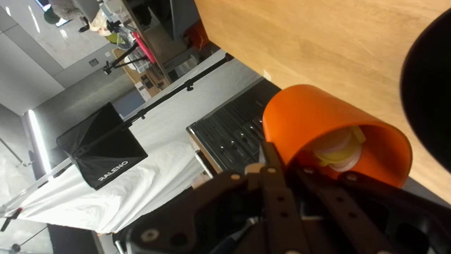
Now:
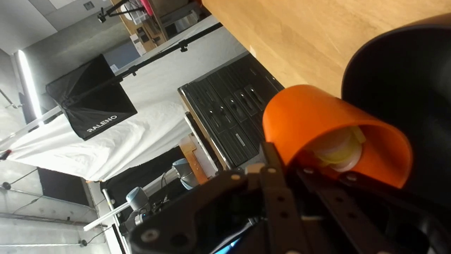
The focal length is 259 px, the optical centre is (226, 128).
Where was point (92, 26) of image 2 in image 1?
[97, 81]
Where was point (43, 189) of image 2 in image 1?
[53, 248]
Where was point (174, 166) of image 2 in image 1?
hidden
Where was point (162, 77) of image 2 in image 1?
[170, 118]
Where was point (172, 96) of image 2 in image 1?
[180, 137]
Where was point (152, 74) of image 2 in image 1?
[159, 117]
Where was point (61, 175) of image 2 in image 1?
[71, 231]
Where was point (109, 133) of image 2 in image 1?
[120, 180]
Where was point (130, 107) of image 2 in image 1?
[140, 151]
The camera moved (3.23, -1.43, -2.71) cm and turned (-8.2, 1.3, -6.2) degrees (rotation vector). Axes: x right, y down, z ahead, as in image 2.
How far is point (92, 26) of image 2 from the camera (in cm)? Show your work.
Same point in image 1: (97, 81)
Lens distortion: small
With the camera's turn undone = (97, 81) rotated by (8.2, -1.3, 6.2) degrees = (92, 26)
Parallax in x = 92 - 92 = 0 px, too small to triangulate
Depth ~ 507.5 cm
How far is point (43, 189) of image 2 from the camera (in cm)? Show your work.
Same point in image 1: (53, 248)
Lens distortion: small
With the camera's turn undone = (53, 248) rotated by (8.2, -1.3, 6.2) degrees = (43, 188)
Parallax in y = 188 - 189 = -1 px, too small to triangulate
Depth ~ 412.7 cm
